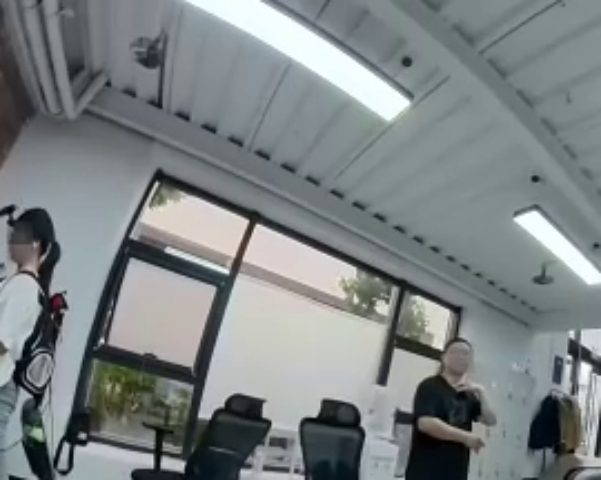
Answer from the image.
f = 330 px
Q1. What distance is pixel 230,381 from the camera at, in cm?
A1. 290.7 centimetres.

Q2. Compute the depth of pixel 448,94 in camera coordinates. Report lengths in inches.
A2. 72.5 inches.

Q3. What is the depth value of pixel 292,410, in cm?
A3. 299.6 centimetres.

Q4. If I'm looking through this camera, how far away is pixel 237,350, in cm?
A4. 301.4 centimetres.

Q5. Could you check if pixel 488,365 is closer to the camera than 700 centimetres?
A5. Yes.

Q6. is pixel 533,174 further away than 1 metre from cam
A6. Yes.

